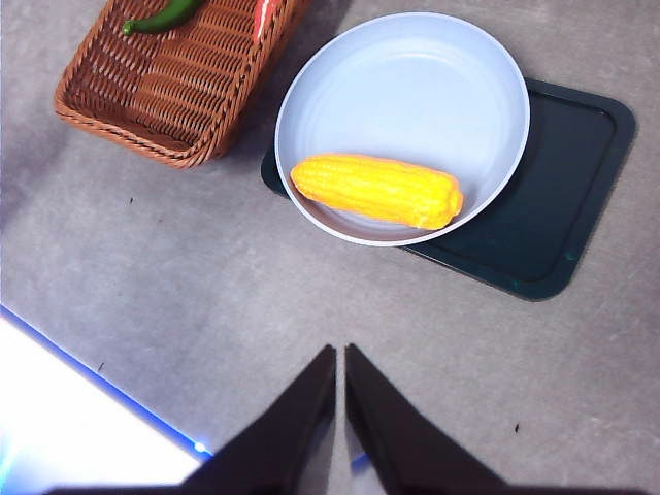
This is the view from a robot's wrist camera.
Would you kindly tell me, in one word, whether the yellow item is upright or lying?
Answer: Lying
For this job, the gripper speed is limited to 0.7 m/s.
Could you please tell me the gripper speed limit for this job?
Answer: The gripper speed limit is 0.7 m/s.
Say which is more distant from the camera: the flat black tray at <556, 196> or the point at <61, 403>.
Answer: the point at <61, 403>
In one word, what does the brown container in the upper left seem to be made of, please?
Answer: Wicker
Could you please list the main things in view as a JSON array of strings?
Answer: ["corn", "light-blue plate", "black tray", "brown basket", "green pepper", "red item in the basket", "grey surface", "dark gripper fingers"]
